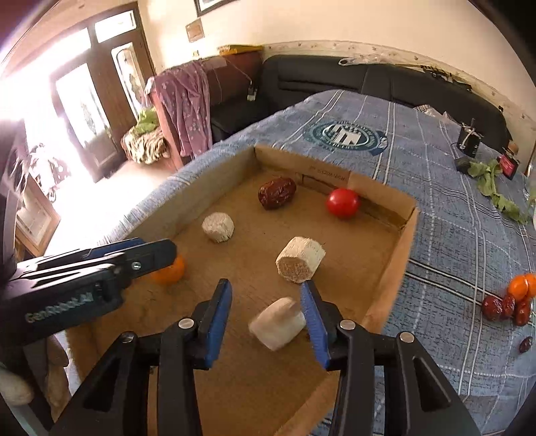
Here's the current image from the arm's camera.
Determine the length of the date. Report lengths in mm. Just the number.
Answer:
44
Estimate the distance that separates the date @ [277, 192] and the tomato @ [342, 202]. Report lengths in mm. Just the number.
Answer:
66
depth of the tomato
Report lengths in mm. Just the number.
Answer:
182
I need the width of the date. Report lengths in mm. Just the number.
Answer:
29
